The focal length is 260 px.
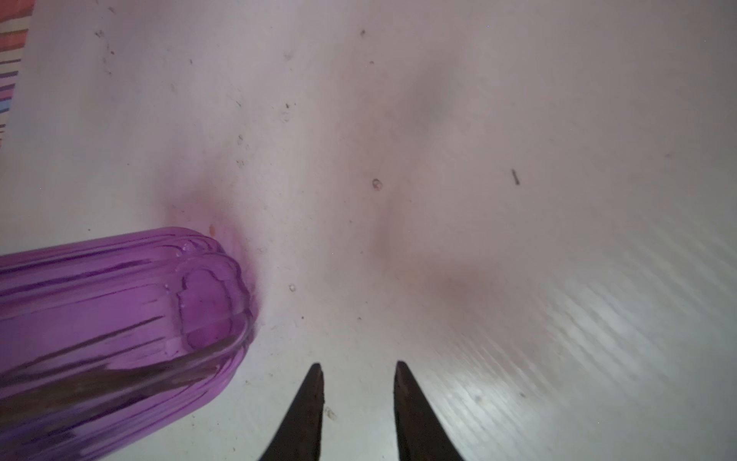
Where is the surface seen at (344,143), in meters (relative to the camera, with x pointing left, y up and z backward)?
(0.005, 0.043, -0.137)

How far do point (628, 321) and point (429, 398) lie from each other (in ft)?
0.273

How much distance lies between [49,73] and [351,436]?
459mm

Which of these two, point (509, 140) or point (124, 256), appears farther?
point (124, 256)

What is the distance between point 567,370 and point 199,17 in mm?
280

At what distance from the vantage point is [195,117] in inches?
7.27

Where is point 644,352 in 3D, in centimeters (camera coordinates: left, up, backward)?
(-10.4, -4.1, -9.1)

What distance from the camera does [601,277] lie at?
95 mm

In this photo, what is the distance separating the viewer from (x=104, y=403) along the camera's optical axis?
0.108 meters

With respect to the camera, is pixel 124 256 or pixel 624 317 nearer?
pixel 624 317

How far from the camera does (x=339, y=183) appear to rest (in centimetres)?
13.9

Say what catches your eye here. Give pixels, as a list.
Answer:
- ribbed purple vase (119, 311)

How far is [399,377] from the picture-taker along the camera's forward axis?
0.083 meters

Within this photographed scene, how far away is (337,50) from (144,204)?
0.645 ft

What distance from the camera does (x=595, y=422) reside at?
9.8 cm

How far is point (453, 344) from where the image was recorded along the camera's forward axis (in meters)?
0.118

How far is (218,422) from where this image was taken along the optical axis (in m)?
0.188

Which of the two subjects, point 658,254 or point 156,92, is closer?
point 658,254
